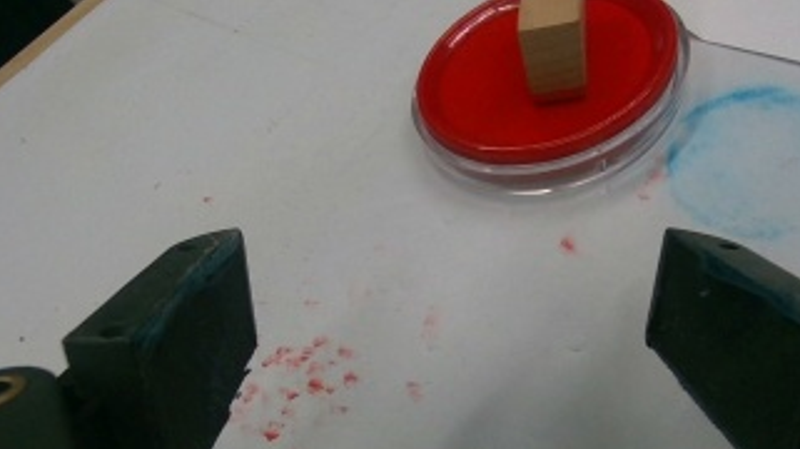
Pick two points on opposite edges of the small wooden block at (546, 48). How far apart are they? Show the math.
Real span ≈ 1.5 cm
Edge pixels: (522, 50), (584, 47)
Span in pixels = sqrt((584 - 522)^2 + (50 - 47)^2) = 62 px
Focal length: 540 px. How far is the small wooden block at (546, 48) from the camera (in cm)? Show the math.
Depth = focal length * real span / span in pixels = 540 * 1.5 / 62 = 13.1 cm
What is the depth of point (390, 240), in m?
0.162
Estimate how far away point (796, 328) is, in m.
0.069
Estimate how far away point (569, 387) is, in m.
0.123
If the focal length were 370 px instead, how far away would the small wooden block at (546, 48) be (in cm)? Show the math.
Depth = focal length * real span / span in pixels = 370 * 1.5 / 62 = 9.0 cm
